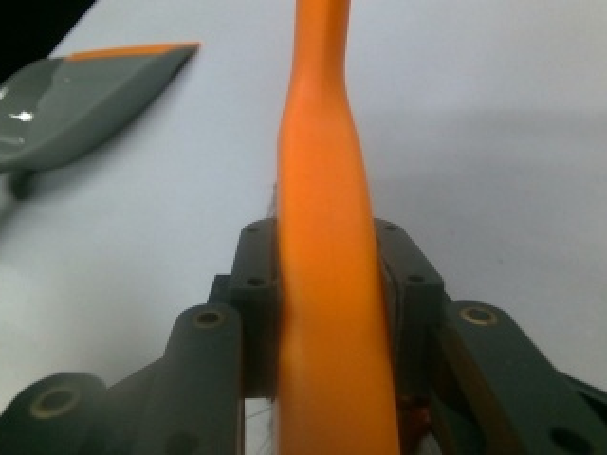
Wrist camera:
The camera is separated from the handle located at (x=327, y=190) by 0.08 meters.
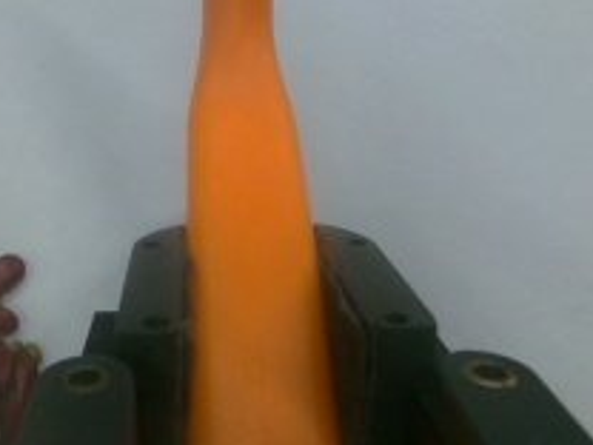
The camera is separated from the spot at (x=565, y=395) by 0.18 meters.
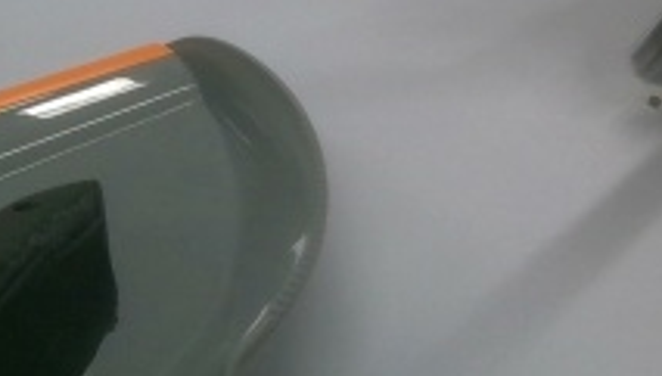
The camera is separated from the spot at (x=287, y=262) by 0.19 meters.
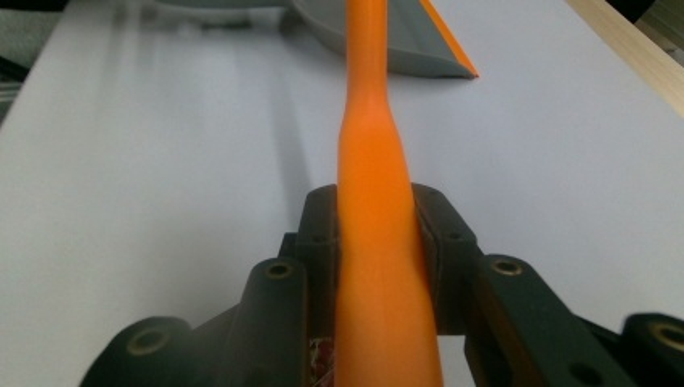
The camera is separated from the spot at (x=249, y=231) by 0.19 meters.
